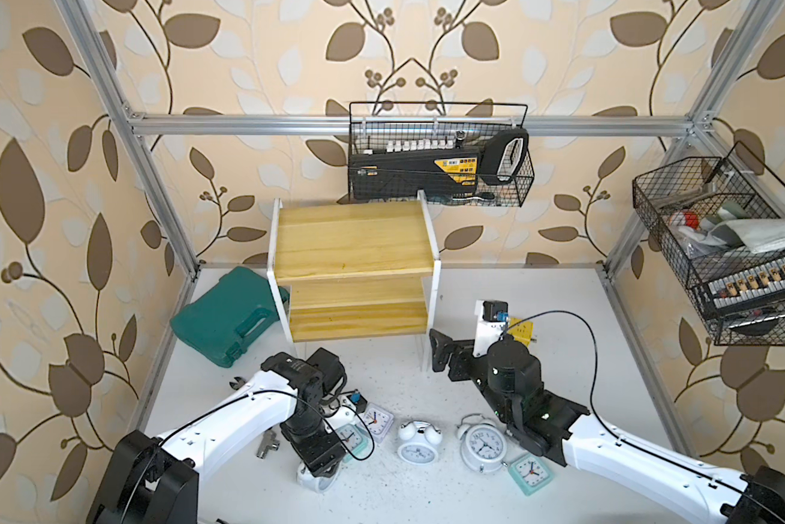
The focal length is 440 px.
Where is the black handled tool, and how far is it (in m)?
(496, 144), 0.841 m
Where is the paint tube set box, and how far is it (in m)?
(776, 278), 0.668 m
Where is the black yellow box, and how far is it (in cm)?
(394, 173), 84.6 cm
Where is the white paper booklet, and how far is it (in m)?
(758, 236), 0.647 m
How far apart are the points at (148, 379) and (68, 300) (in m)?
0.329
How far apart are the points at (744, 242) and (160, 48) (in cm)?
105.1
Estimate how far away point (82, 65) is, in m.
0.826
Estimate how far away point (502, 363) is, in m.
0.597
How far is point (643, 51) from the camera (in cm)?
83.7
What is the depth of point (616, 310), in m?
1.162
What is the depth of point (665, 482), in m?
0.476
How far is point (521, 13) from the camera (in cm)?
78.8
